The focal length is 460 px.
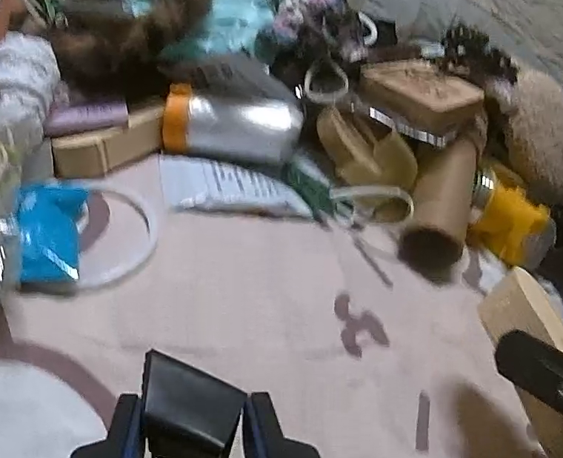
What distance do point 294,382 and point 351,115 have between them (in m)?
0.186

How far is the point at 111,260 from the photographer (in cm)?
20.7

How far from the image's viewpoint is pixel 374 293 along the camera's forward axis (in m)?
0.243

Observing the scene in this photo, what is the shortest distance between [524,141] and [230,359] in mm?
317

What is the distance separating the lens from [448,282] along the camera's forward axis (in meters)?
0.276

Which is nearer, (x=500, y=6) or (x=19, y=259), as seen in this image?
(x=19, y=259)

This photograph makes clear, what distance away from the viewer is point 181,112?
279mm

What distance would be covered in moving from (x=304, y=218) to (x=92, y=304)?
0.456 feet

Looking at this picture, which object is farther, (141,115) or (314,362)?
(141,115)

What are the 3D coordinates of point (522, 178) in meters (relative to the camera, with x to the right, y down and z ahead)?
(0.218, -0.051, 0.366)

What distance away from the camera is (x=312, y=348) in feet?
0.653

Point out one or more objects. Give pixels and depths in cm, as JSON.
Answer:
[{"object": "board", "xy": [528, 319], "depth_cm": 16.2}, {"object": "bed", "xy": [269, 290], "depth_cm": 22.1}]

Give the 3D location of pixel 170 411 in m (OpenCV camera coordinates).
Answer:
(-0.026, 0.044, 0.101)

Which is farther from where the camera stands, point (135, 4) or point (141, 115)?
point (135, 4)

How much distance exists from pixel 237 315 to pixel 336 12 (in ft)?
0.799

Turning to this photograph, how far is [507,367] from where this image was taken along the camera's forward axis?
0.505 ft

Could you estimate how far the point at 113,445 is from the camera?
85 mm

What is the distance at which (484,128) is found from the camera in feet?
1.047
